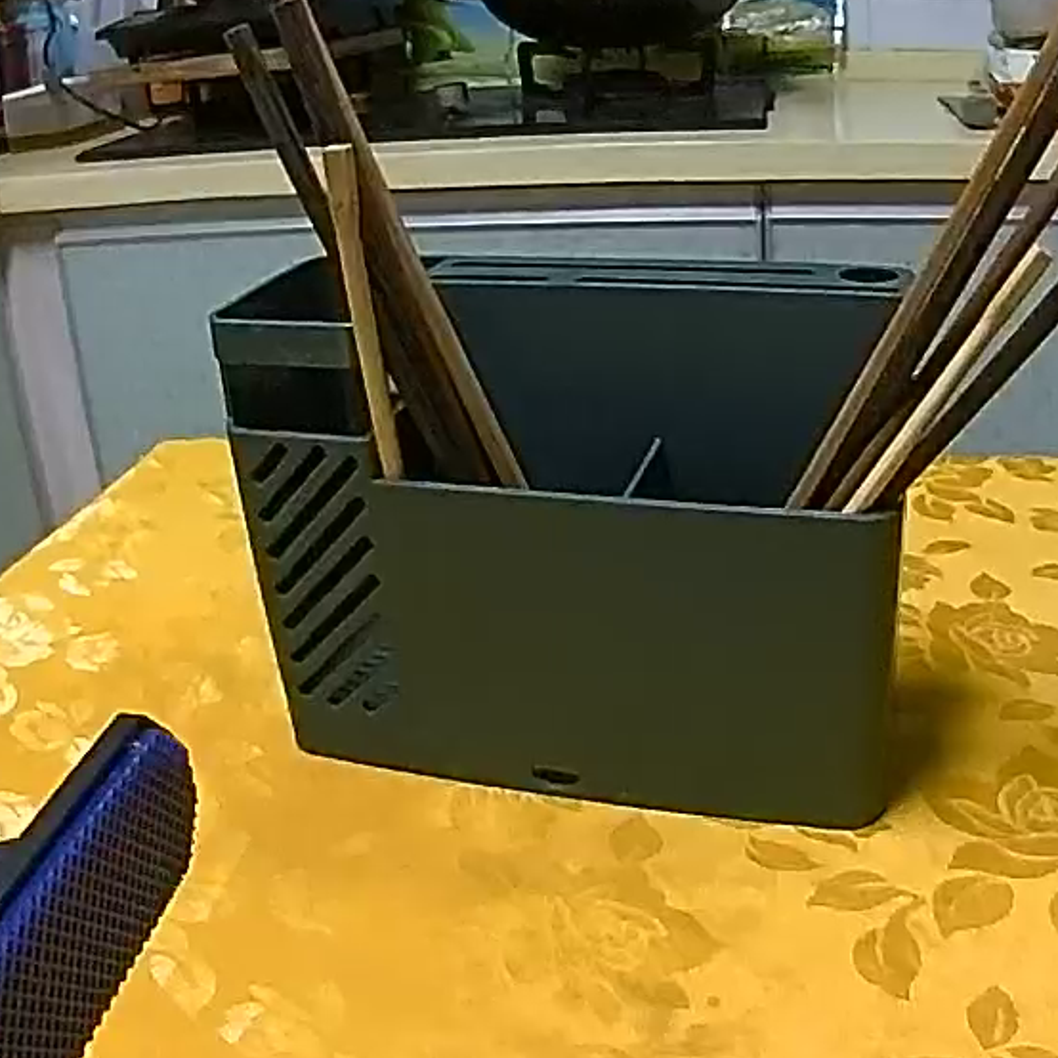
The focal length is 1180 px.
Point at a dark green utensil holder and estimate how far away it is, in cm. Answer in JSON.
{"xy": [627, 625], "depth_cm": 34.2}
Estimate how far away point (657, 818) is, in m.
0.365
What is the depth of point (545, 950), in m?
0.310
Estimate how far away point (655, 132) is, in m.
1.082
